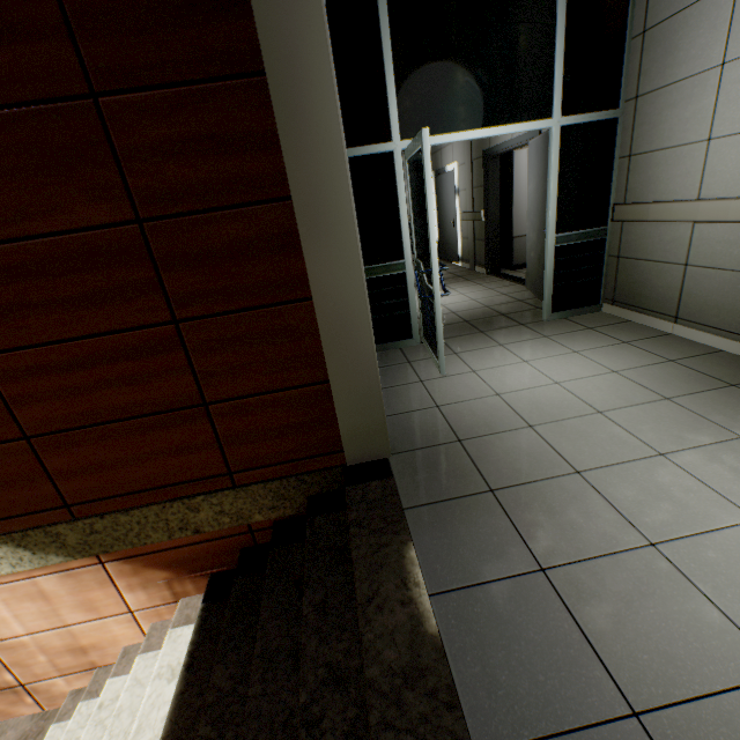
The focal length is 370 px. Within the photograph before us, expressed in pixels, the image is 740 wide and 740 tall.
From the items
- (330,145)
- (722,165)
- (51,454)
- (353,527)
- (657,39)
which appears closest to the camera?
(330,145)

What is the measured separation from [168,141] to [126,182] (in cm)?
27

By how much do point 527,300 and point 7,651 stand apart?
250 inches

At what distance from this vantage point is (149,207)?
1756 mm

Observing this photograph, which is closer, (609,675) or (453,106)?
(609,675)

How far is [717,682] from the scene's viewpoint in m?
1.15

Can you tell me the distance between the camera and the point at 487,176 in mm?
6699

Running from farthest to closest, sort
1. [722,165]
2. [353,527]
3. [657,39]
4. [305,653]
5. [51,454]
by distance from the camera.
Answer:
[657,39] > [722,165] > [51,454] > [353,527] > [305,653]

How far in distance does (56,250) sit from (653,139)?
4.69 m

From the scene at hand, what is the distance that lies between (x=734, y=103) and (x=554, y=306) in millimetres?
2113

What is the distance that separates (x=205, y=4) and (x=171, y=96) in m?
0.37

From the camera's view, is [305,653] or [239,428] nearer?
[305,653]

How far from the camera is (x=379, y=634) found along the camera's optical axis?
1.42 meters

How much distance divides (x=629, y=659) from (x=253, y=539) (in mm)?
2156

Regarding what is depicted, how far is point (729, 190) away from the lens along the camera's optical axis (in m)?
2.86

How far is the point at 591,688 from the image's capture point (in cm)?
118

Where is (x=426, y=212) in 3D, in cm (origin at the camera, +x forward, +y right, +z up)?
(305, 46, 130)

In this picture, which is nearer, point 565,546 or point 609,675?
point 609,675

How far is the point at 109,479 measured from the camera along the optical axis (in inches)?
89.0

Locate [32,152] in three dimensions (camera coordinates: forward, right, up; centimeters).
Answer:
(162, -148, 95)

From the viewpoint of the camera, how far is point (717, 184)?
2938 millimetres

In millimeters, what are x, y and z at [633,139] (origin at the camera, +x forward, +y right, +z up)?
(3613, 2569, 2253)

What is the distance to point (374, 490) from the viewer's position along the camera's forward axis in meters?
2.16
